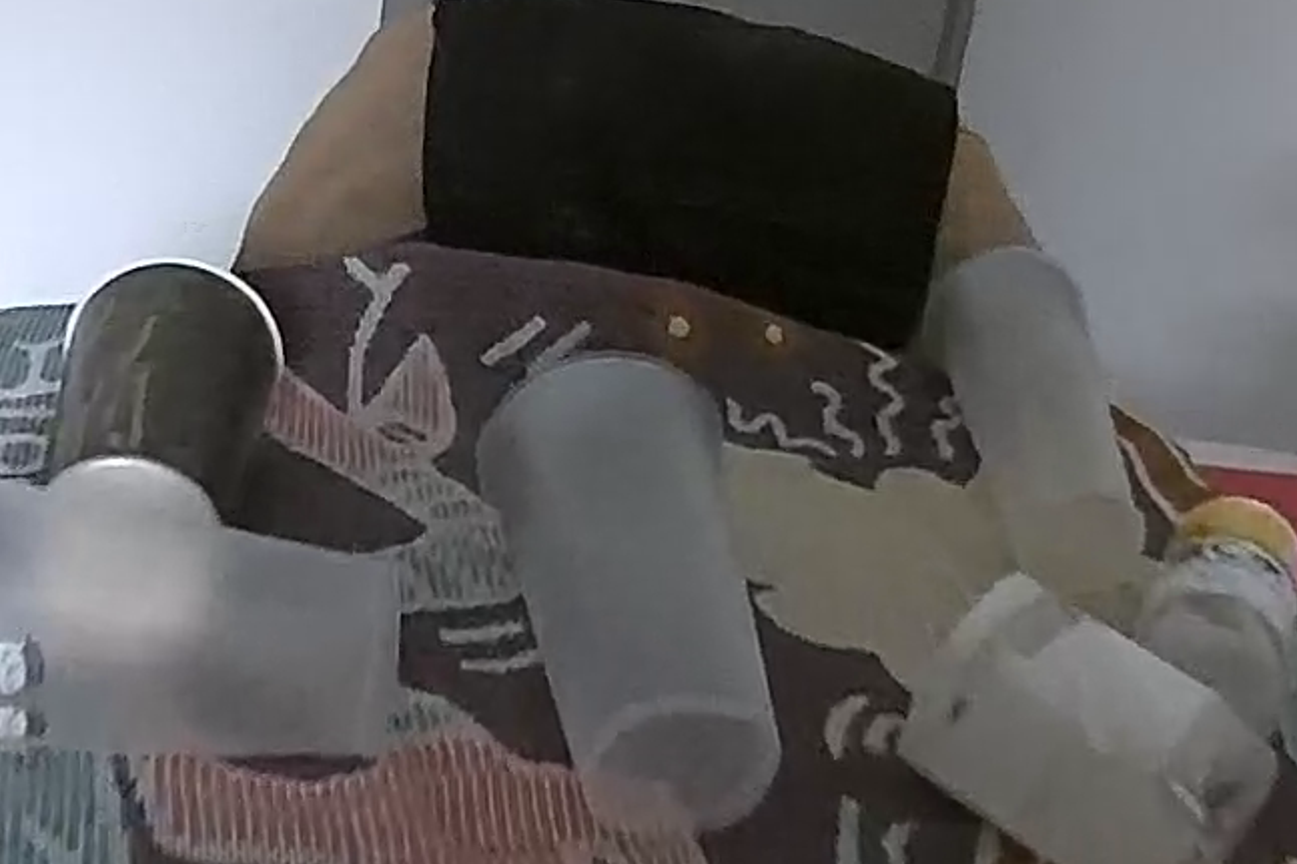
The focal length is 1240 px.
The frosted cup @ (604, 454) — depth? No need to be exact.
I'd say 39 cm.
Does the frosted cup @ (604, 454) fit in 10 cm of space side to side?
yes
